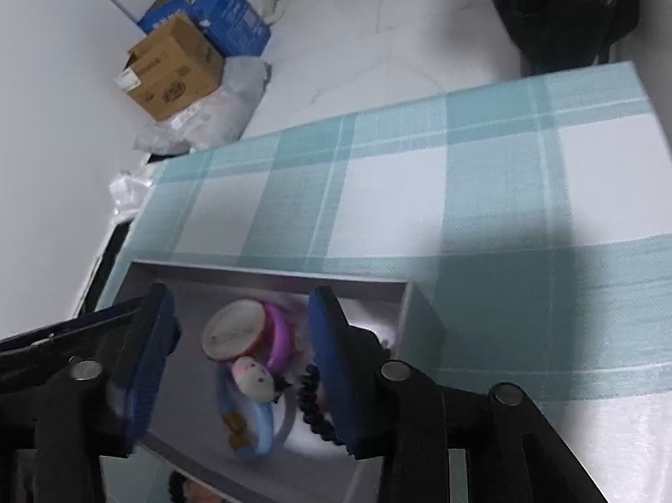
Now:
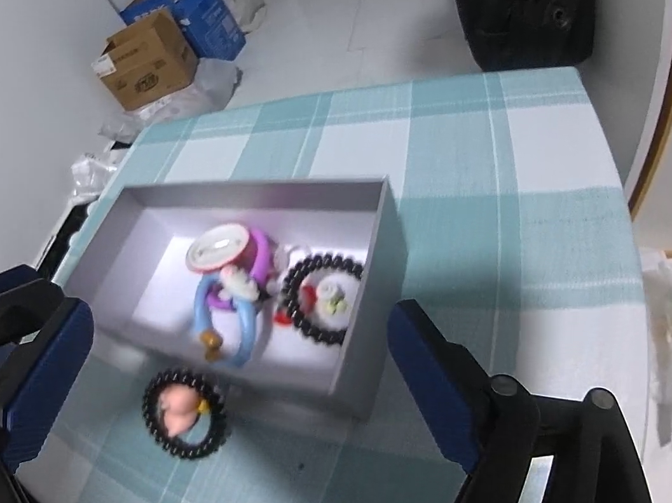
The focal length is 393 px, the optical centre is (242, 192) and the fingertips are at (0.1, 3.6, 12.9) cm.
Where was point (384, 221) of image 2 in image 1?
[411, 312]
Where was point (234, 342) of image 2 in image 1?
[255, 431]
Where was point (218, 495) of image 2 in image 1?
out of view
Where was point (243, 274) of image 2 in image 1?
[257, 368]
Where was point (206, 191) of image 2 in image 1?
[215, 274]
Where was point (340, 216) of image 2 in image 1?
[363, 302]
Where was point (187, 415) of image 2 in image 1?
[212, 500]
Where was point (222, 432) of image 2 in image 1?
out of view
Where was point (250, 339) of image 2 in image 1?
[268, 433]
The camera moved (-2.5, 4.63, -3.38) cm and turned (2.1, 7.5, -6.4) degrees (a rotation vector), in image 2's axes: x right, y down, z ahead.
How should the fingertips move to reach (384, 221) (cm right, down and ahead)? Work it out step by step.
Same point in image 1: (411, 312)
Lens distortion: too large to triangulate
Estimated depth ≈ 15.4 cm
Right of the camera ≈ 5.9 cm
Down from the camera ≈ 1.2 cm
From the fingertips = (right, down, depth) - fingertips = (5.9, 1.2, 15.4) - (0.1, 3.6, 12.9) = (5.8, -2.4, 2.5) cm
Between the fingers? no
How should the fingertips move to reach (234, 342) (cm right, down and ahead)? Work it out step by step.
Same point in image 1: (255, 431)
Lens distortion: too large to triangulate
Estimated depth ≈ 21.5 cm
Right of the camera ≈ -0.4 cm
Down from the camera ≈ 8.7 cm
From the fingertips = (right, down, depth) - fingertips = (-0.4, 8.7, 21.5) - (0.1, 3.6, 12.9) = (-0.5, 5.1, 8.6) cm
Between the fingers? no
